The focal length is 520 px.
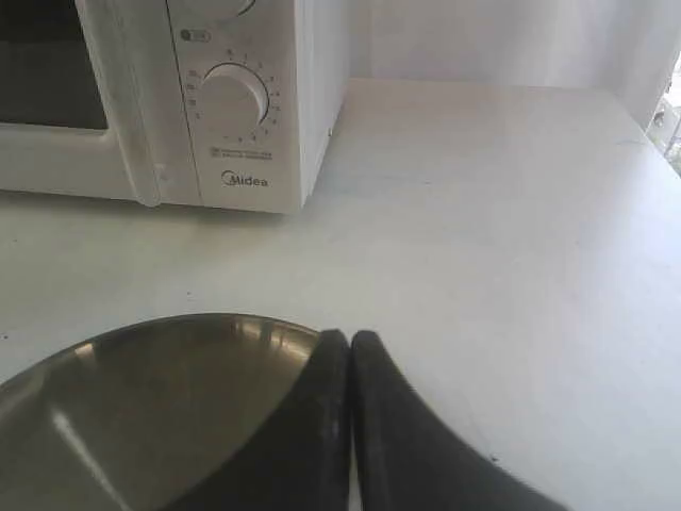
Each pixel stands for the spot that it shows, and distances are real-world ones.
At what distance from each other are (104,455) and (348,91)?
58.8cm

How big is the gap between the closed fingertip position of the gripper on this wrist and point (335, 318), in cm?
24.9

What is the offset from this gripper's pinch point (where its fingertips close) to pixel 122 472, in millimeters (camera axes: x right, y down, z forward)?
(-106, 85, 140)

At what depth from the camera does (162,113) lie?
14.68 inches

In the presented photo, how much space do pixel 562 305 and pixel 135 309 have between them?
307 millimetres

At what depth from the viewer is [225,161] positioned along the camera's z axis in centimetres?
39.9

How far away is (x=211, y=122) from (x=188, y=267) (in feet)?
0.369

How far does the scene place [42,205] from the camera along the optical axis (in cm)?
46.3

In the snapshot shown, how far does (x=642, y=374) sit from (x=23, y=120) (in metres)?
0.468

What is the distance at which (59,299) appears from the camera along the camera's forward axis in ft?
1.217

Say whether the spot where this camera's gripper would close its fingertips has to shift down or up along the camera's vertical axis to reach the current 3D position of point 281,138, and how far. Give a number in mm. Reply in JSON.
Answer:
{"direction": "up", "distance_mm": 102}

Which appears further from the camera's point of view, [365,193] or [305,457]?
[365,193]

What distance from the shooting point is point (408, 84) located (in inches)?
30.67

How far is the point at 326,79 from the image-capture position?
1.591ft

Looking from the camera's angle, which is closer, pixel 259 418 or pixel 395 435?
pixel 395 435

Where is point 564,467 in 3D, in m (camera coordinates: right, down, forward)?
(0.120, 0.124, 0.282)

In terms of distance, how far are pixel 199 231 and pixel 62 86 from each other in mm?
146

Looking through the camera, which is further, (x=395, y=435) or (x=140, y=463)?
(x=140, y=463)

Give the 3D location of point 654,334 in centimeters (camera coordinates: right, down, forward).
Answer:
(22.0, 7.0, 36.9)

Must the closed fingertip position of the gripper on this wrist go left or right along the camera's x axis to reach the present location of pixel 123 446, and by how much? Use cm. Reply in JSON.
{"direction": "left", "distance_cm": 10.9}

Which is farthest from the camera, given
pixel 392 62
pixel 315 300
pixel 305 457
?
pixel 392 62

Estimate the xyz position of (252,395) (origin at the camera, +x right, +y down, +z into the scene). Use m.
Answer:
(-0.048, 0.089, 0.293)

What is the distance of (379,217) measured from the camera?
1.568 ft

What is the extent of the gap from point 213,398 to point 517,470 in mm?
167

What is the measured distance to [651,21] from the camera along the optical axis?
2.276ft

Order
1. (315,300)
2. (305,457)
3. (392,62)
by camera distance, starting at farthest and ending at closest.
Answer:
(392,62), (315,300), (305,457)

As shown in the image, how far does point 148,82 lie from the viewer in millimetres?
357
